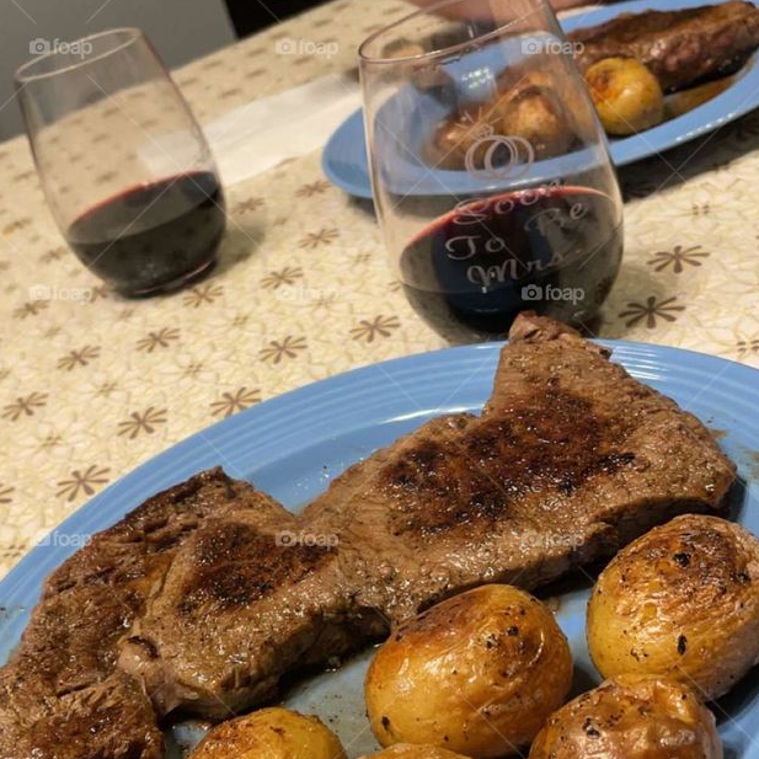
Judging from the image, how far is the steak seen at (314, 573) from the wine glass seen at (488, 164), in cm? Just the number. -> 16.5
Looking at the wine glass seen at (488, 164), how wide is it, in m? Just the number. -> 0.085
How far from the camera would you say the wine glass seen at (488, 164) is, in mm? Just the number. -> 589
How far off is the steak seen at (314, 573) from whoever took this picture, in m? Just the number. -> 0.533
